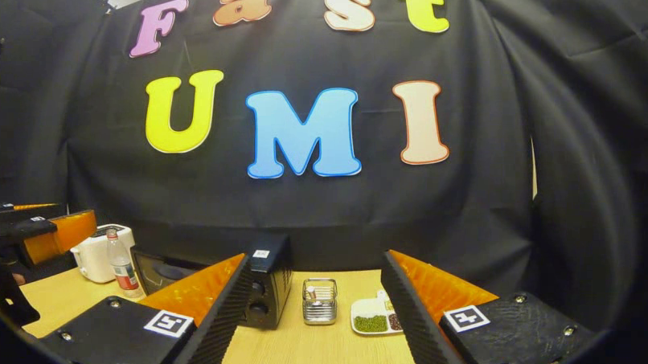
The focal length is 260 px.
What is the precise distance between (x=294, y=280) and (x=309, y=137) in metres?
0.484

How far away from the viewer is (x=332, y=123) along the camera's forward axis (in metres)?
0.738

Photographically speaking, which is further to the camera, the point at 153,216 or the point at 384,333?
the point at 153,216

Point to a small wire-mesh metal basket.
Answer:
[319, 301]

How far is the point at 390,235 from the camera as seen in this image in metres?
0.753

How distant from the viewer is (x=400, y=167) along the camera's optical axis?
74.2cm

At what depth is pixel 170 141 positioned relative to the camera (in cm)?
74.7

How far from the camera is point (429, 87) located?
0.726 m

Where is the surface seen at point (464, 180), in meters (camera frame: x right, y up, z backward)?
(0.445, -0.007, -0.734)

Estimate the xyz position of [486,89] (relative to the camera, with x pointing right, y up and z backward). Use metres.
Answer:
(0.559, 0.332, -0.696)

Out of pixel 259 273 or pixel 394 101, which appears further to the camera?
pixel 394 101

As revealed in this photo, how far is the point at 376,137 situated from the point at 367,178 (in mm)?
142

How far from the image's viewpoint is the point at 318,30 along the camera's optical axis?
28.48 inches

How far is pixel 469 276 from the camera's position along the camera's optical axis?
72.0 centimetres

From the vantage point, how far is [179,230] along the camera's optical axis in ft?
2.524

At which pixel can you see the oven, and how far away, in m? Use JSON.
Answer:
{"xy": [269, 289], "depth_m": 0.447}

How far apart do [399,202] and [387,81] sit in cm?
42.3

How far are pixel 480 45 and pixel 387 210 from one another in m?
0.757
